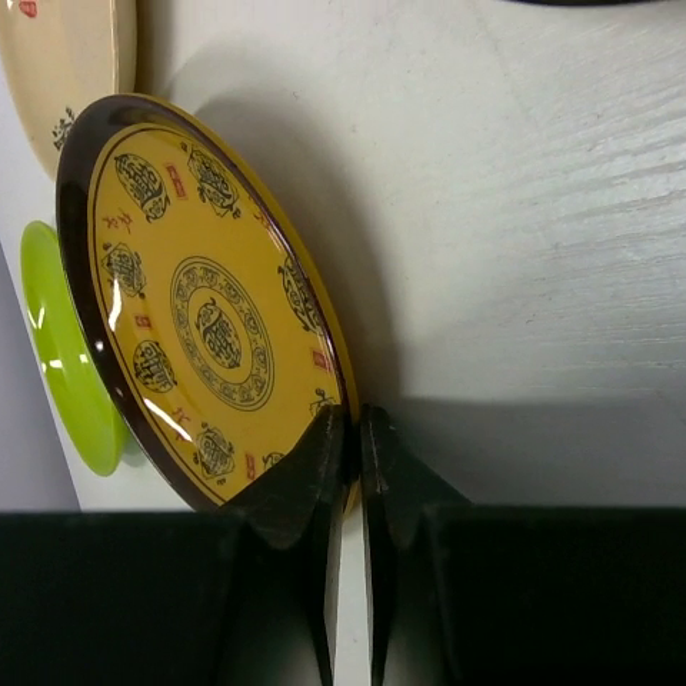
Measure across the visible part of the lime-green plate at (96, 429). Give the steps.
Physical size: about 14.9 cm
Edge pixels: (24, 234), (110, 472)
Apparent size = sqrt((110 - 24)^2 + (472 - 234)^2) = 253 px
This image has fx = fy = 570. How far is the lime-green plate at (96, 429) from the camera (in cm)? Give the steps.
Depth = focal length * physical size / apparent size = 570 * 14.9 / 253 = 33.6 cm
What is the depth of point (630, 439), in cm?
9.8
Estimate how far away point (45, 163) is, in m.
0.271
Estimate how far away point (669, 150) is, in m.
0.083
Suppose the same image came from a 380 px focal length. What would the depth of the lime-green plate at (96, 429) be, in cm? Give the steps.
Depth = focal length * physical size / apparent size = 380 * 14.9 / 253 = 22.4 cm
